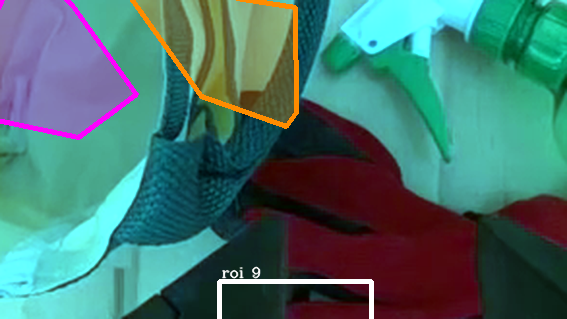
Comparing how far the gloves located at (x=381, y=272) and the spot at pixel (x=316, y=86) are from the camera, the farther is the spot at pixel (x=316, y=86).
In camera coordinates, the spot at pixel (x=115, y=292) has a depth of 28.9 centimetres.
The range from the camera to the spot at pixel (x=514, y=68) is 28.2 centimetres.
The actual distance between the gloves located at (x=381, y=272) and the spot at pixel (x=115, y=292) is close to 12.8 centimetres.
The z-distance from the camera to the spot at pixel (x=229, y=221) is 24.9 centimetres.
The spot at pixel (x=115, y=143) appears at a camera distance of 28.2 centimetres.
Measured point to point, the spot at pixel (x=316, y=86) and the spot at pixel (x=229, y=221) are 7.7 centimetres apart.
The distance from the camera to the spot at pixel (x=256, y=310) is 8.4 centimetres.
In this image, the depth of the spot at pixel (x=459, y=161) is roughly 28.3 centimetres.
